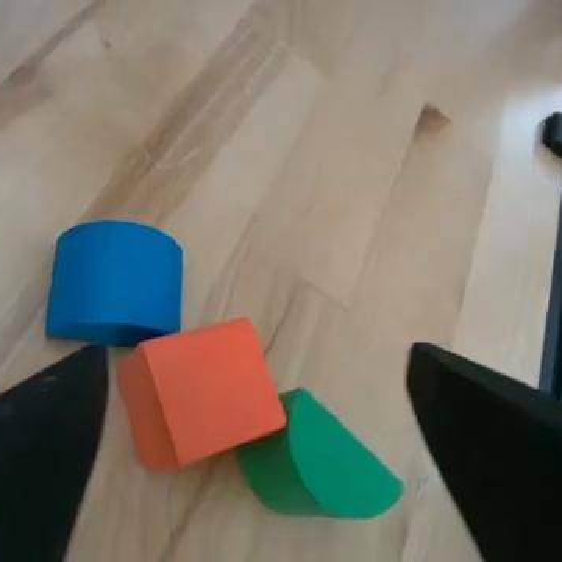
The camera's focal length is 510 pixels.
> If detections are sorted by top-left-origin y in descending order, which comes first, the green block at pixel (319, 461) or the blue cylinder at pixel (113, 280)?
the green block
> An instruction says 'move ___ from the green block at pixel (319, 461) to reach the red-orange block at pixel (199, 392)' in the camera's view. Which word would make it wrong, right or left?
right
> If the green block at pixel (319, 461) were moved to the other side of the blue cylinder at pixel (113, 280), which way would it travel in the picture, left or right?
left
> If a tape measure were stretched from the red-orange block at pixel (199, 392) to the blue cylinder at pixel (113, 280), which way would it unroll in the image, right or left?
left
